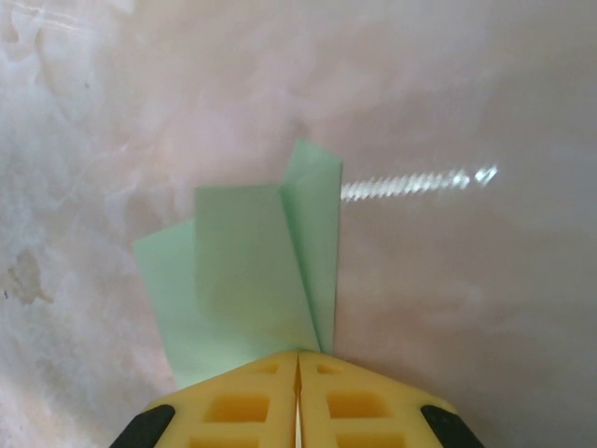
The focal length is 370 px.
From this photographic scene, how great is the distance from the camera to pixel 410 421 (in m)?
0.059

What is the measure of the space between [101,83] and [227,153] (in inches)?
2.20

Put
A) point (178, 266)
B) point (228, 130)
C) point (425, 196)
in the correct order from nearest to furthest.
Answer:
point (425, 196) < point (228, 130) < point (178, 266)

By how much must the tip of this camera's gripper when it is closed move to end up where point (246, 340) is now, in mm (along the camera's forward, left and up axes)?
(10, 15, 4)

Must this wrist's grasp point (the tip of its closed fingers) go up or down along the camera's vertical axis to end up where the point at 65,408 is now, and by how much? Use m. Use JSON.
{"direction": "down", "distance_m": 0.058}

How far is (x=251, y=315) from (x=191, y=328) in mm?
27

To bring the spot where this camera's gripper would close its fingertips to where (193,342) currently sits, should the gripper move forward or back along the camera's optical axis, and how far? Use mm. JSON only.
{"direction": "forward", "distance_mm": 24}

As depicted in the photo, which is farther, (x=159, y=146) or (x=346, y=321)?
(x=159, y=146)

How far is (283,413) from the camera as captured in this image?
0.061m

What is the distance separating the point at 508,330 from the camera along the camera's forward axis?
0.220ft

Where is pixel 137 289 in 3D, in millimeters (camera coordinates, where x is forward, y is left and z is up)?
(128, 57, -22)

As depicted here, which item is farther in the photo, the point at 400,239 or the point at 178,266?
the point at 178,266

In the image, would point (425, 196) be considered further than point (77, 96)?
No

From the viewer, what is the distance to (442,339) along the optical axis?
2.91 inches

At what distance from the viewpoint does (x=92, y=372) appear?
0.161 m

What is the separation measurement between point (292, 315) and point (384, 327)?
2.4 centimetres

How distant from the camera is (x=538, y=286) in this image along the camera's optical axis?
0.207 ft

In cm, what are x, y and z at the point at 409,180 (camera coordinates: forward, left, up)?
(7.1, -2.1, 0.9)

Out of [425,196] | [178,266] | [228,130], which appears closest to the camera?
[425,196]

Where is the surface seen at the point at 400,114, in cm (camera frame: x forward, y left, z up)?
(6.9, -1.9, 2.2)

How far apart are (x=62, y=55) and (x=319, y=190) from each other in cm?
10.6

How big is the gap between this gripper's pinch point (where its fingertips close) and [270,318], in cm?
1.4

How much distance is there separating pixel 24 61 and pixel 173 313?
0.111 metres

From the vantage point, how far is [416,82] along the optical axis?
0.067m

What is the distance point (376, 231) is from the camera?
7.7 cm

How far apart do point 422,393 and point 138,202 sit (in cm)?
9.8

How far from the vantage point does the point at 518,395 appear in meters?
0.069
